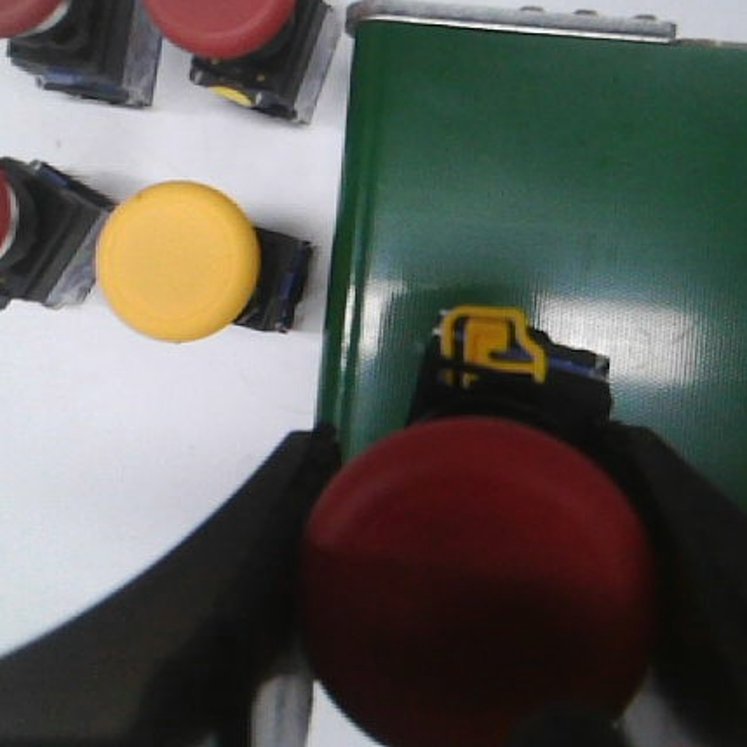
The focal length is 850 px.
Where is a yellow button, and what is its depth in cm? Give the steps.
Location: (178, 242)
Opposite edges: (98, 261), (258, 261)
Size in the image = 258 - 98 = 160 px
True size ≈ 3.8 cm
Distance = focal length · true size / size in the image = 850 · 3.8 / 160 = 20.2 cm
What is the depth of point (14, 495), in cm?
27.7
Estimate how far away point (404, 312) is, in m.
0.21
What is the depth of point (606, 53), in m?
0.21
